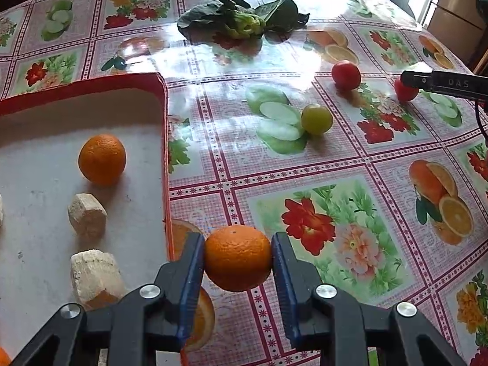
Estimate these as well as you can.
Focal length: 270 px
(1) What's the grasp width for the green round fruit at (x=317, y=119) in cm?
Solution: Approx. 2.7 cm
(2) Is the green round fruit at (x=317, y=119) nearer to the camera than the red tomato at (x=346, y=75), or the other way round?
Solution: The green round fruit
